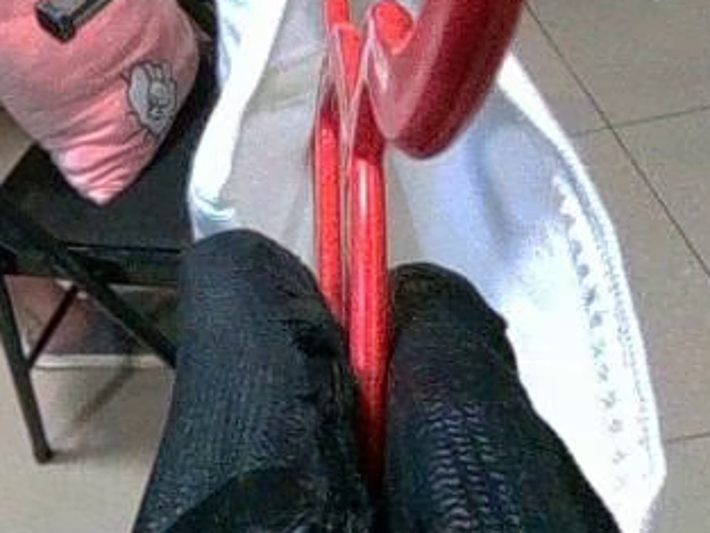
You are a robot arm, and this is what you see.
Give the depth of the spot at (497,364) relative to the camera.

0.077 m.

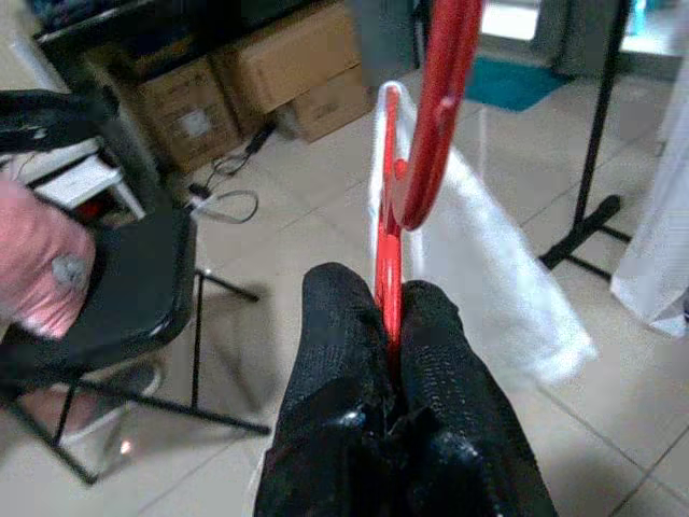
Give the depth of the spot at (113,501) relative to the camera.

0.938 m.

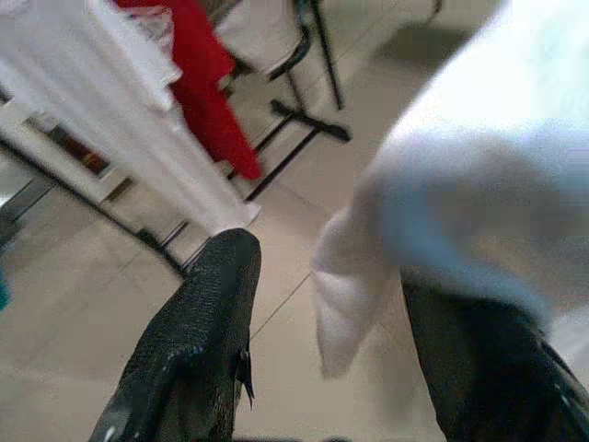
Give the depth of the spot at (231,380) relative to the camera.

0.063 m.

